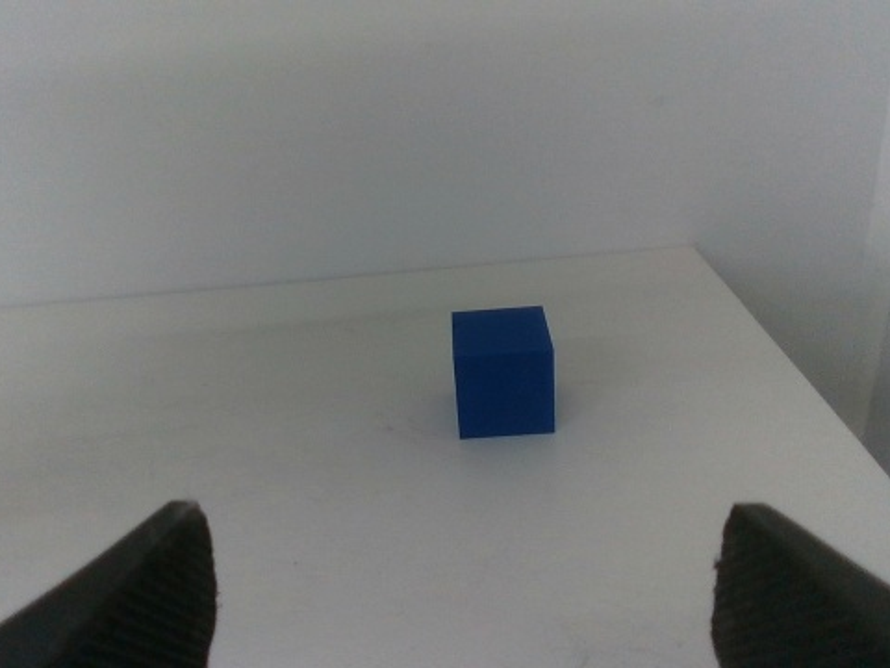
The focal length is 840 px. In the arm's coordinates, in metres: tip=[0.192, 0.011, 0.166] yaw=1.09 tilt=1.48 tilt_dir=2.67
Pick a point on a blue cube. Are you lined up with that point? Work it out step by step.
Blue cube: at (501, 373)
Going straight down, the gripper lands: below the image
Offset right in the image ≈ 0.024 m
Offset up in the image ≈ 0.288 m
Image right, in the arm's axes = (cos(yaw), sin(yaw)) = (cos(1.09), sin(1.09)) = (0.462, 0.887)
Image up, in the arm's axes = (-sin(yaw), cos(yaw)) = (-0.887, 0.462)
Move = offset right × image right + offset up × image up = 0.024 × (0.462, 0.887) + 0.288 × (-0.887, 0.462) = (-0.244, 0.154) m
New position = tip + move = (0.192, 0.011) + (-0.244, 0.154) = (-0.052, 0.165) m
Length of the move = √((-0.244)² + 0.154²) = 0.289 m
Lined up (within 0.02 m)? 0.289 ≥ 0.02, so no
